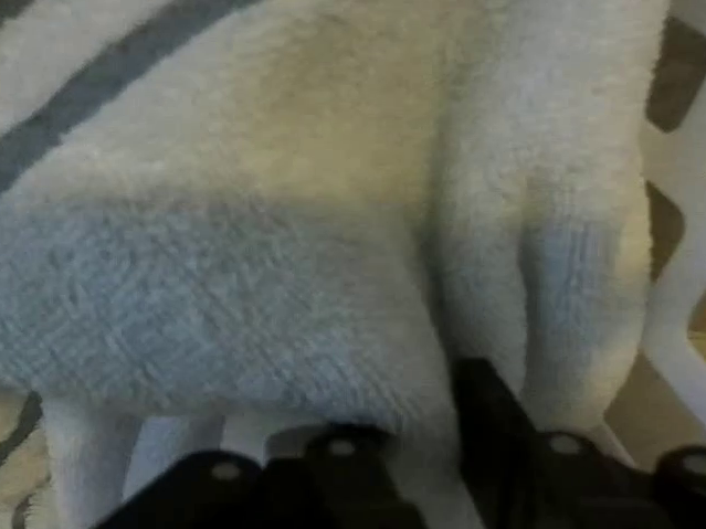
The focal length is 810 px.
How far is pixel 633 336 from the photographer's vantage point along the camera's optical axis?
168 mm

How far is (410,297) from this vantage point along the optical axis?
0.142 m

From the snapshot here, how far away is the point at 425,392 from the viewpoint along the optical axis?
0.140 metres

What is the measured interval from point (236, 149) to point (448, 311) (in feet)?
0.186

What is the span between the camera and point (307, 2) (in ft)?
0.426

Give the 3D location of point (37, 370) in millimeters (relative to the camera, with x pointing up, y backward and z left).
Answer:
(-18, -132, 54)

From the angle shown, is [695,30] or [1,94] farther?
[695,30]

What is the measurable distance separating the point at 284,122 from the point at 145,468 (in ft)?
0.247

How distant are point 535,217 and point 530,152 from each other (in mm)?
12

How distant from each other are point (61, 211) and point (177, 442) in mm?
53

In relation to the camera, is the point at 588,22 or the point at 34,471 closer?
the point at 588,22

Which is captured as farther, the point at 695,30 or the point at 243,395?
the point at 695,30

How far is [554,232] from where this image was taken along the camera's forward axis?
15.3 centimetres

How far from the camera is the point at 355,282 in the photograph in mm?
135

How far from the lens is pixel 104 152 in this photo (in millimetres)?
124

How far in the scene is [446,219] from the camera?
15.3cm

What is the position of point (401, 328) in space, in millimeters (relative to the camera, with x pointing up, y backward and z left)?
(-11, -138, -8)
